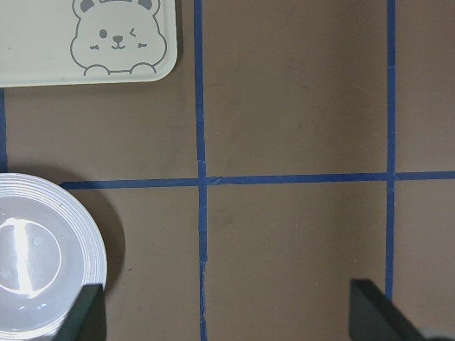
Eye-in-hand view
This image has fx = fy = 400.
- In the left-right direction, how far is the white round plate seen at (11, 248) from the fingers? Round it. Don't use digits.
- left by twenty-four centimetres
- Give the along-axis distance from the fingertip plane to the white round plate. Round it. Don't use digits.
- thirty-three centimetres
